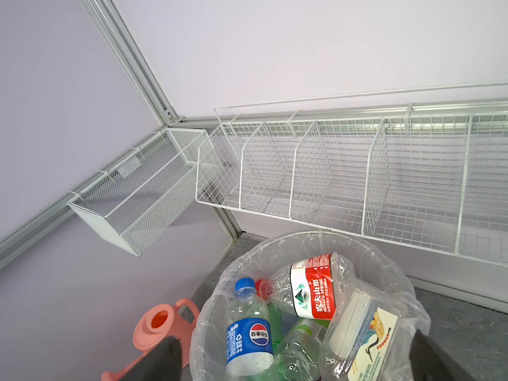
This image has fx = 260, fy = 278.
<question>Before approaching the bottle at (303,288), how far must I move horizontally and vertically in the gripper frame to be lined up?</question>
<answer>1.1 cm to the right / 16.5 cm down</answer>
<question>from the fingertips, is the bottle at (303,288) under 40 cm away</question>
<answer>yes</answer>
